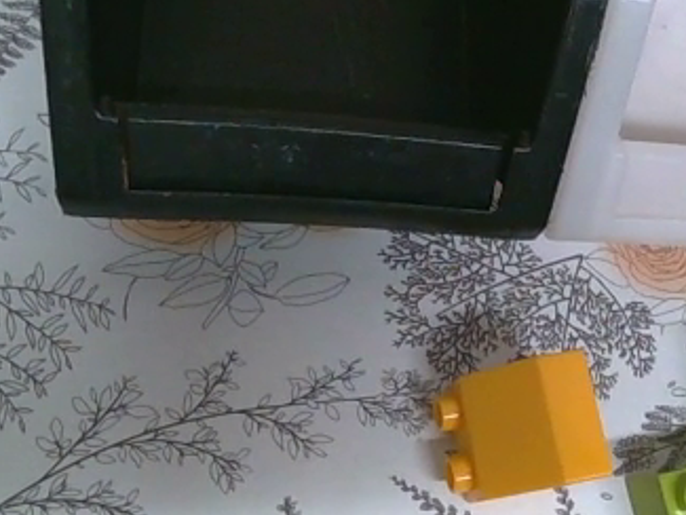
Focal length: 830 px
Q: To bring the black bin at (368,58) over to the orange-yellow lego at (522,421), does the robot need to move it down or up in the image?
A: down
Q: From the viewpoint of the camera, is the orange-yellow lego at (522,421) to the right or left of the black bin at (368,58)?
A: right
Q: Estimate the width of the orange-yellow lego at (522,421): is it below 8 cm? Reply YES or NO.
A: YES
